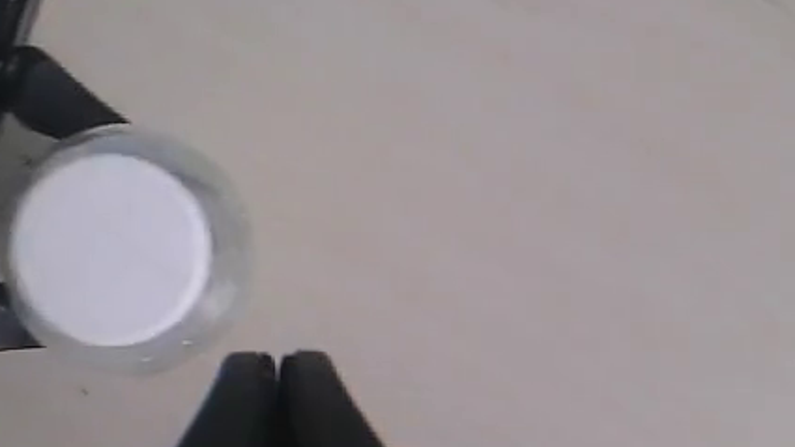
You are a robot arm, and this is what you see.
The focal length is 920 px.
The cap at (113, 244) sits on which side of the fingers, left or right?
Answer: left
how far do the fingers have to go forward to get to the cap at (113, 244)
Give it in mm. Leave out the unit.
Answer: 72
